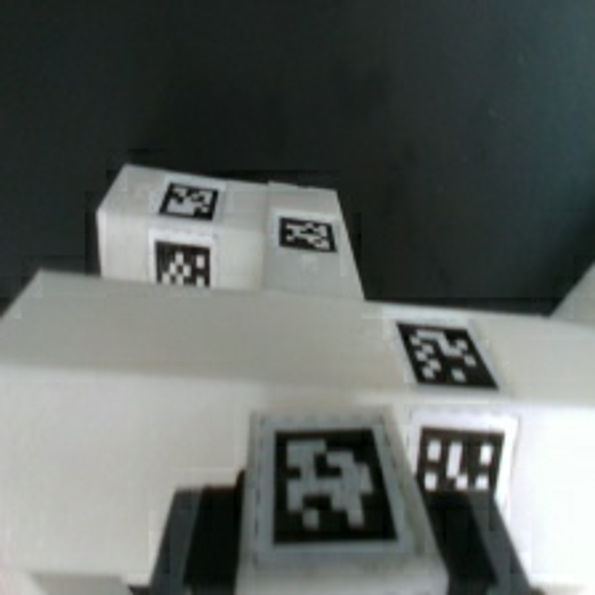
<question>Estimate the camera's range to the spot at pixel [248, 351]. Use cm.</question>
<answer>10.0 cm</answer>
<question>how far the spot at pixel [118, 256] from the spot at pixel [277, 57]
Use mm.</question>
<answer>77 mm</answer>
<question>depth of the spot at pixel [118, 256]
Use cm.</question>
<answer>15.5 cm</answer>
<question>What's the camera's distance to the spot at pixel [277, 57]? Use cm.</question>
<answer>17.3 cm</answer>
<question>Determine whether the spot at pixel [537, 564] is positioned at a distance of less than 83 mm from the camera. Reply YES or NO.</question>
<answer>NO</answer>
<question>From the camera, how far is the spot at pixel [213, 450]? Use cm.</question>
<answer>9.6 cm</answer>
